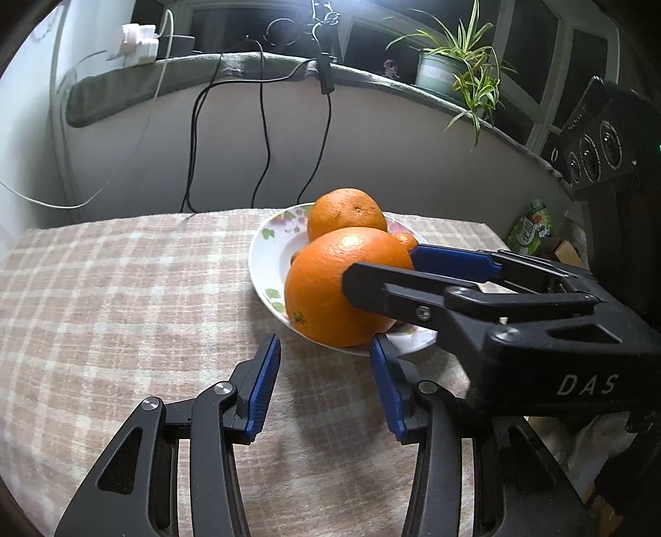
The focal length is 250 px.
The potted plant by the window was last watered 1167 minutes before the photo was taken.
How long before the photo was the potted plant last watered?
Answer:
1167 minutes
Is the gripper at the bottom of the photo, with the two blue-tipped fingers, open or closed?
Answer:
Open
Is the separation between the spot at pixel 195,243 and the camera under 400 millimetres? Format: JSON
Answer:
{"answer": true}
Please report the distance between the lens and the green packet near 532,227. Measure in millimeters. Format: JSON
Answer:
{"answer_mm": 582}
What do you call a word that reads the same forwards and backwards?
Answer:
A word that reads the same in both directions is called a palindrome.
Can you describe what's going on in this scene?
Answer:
A table with a beige and white checked cloth holds a floral plate of orange fruit, and a black gripper marked DAS reaches in from the right to the fruit. Another black gripper with blue-tipped fingers is in the foreground. Behind the table are hanging cables, a potted plant and dark windows.
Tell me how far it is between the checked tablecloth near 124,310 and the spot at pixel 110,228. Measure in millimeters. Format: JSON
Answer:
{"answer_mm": 134}
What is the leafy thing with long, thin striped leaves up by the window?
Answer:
A potted spider plant
